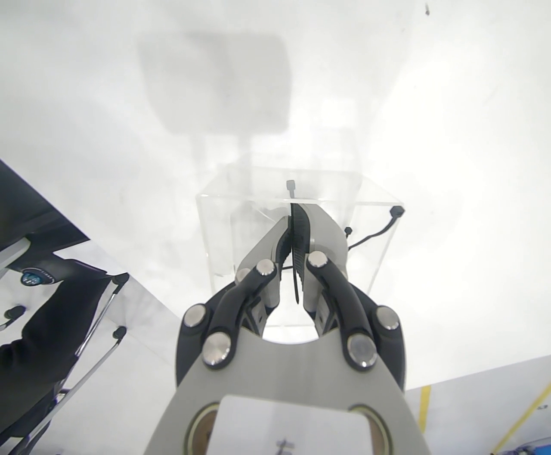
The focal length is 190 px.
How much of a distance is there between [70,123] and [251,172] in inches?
3.84

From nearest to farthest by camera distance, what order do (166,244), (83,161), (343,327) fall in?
(343,327)
(83,161)
(166,244)

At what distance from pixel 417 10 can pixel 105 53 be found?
5.85 inches

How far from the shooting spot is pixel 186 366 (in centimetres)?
5.9

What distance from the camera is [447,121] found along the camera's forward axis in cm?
11.5

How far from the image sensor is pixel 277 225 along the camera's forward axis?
11.3 centimetres

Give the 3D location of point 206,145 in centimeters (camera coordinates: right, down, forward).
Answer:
(-5.1, -4.0, 11.4)

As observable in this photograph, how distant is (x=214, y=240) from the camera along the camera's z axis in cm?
14.8

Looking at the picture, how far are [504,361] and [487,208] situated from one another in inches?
12.06

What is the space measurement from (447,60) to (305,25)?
0.076m

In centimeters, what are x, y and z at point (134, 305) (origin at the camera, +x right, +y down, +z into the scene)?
(-89.4, 52.5, 109.2)

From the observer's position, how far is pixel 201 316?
2.72 inches

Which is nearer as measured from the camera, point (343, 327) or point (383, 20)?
point (343, 327)

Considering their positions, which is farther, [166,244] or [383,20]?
[166,244]

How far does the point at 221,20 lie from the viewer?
0.087m

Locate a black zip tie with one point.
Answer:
(290,188)

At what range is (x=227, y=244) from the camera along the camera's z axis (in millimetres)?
151

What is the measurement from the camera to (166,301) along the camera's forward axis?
0.589ft

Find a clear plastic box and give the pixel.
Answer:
(366, 263)
